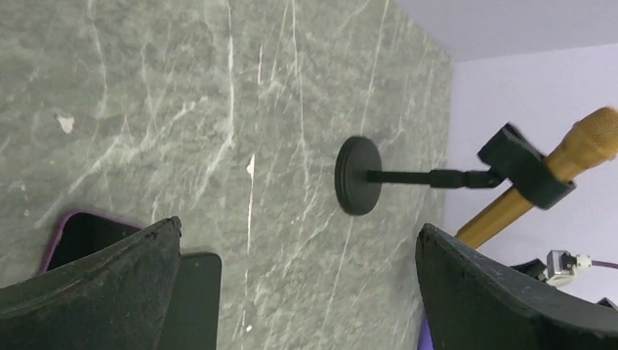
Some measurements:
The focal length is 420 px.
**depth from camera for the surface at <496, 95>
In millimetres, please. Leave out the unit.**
893

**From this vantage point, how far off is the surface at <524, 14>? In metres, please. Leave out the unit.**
0.692

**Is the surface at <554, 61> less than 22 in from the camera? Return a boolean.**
false

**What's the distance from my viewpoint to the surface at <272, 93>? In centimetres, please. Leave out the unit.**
44.3

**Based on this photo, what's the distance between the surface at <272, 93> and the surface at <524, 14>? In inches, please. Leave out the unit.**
19.7

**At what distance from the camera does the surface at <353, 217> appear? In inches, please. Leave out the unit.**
23.1

